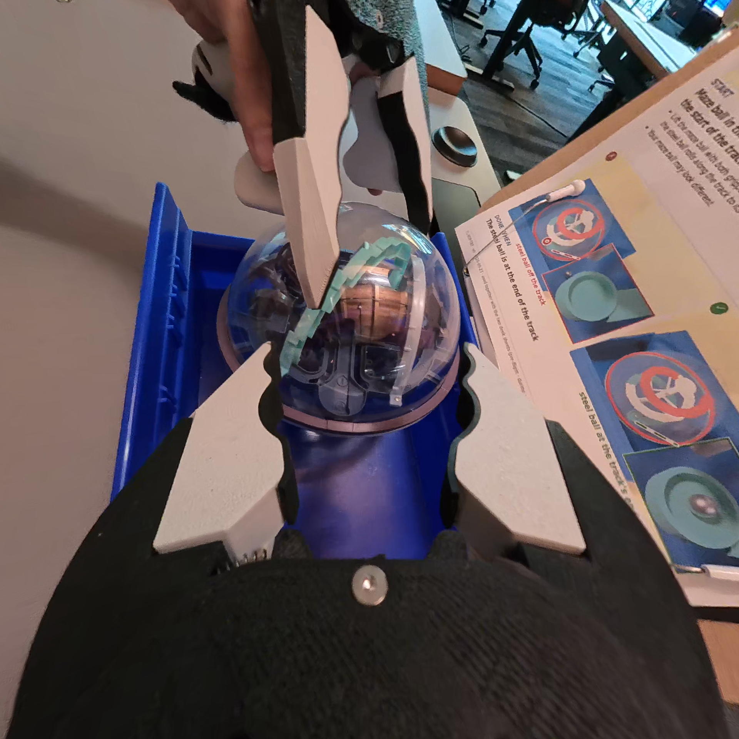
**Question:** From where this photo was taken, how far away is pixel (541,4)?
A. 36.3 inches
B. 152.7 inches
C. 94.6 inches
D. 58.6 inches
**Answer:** C

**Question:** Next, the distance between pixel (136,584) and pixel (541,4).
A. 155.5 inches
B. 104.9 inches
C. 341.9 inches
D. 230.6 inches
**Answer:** A

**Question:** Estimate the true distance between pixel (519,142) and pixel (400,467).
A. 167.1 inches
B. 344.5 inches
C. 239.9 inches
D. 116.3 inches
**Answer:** D

